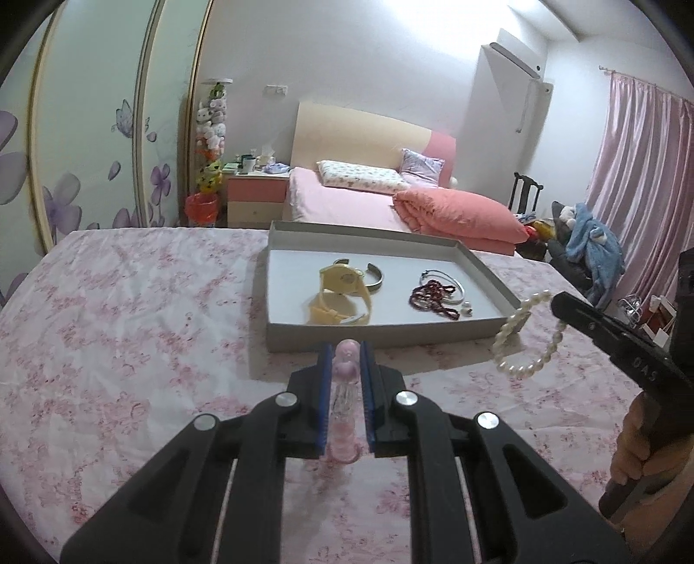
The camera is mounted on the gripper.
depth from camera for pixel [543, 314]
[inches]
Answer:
around 14.4 in
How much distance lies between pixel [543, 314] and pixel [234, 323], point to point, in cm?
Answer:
around 46.6 cm
